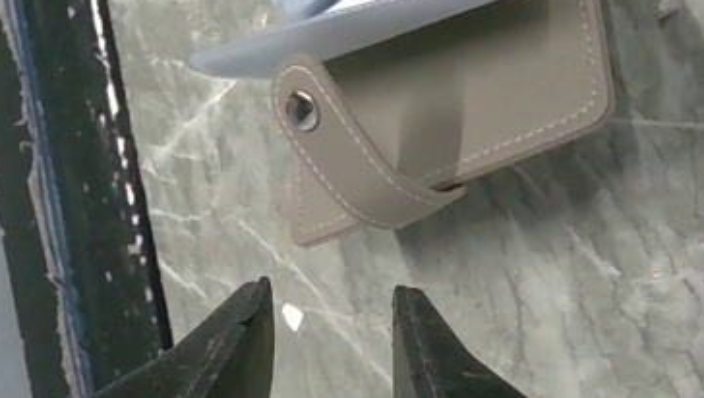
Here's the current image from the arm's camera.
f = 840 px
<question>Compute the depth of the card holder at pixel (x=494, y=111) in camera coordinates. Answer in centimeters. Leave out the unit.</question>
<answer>19.5</answer>
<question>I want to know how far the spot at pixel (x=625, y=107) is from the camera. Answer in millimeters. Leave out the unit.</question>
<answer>206</answer>
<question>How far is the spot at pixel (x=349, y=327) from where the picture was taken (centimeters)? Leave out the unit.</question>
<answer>27.5</answer>
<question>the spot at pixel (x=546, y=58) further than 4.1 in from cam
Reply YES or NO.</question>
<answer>YES</answer>
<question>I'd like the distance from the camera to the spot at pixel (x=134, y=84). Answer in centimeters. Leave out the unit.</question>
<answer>34.6</answer>
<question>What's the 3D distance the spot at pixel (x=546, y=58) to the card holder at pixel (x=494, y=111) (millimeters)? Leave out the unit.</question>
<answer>17</answer>
